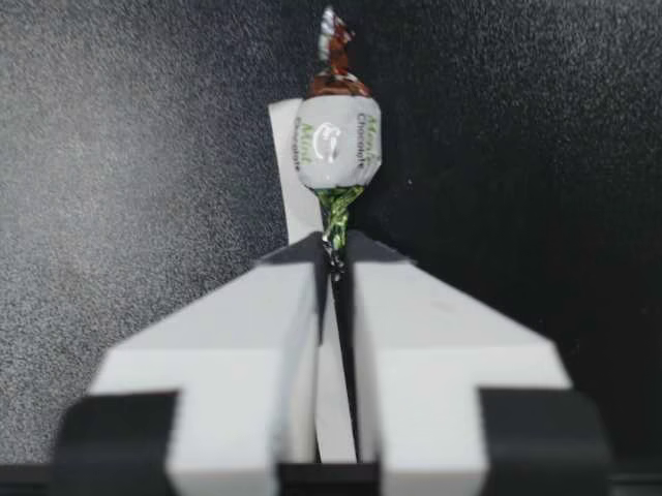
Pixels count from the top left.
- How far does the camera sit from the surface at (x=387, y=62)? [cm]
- about 15 cm
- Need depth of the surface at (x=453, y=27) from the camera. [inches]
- about 6 in
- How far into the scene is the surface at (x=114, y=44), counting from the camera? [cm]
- about 16 cm
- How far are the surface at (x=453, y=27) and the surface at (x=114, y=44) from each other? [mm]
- about 81 mm
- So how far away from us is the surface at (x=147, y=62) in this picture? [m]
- about 0.16 m
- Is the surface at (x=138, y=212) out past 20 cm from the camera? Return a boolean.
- false
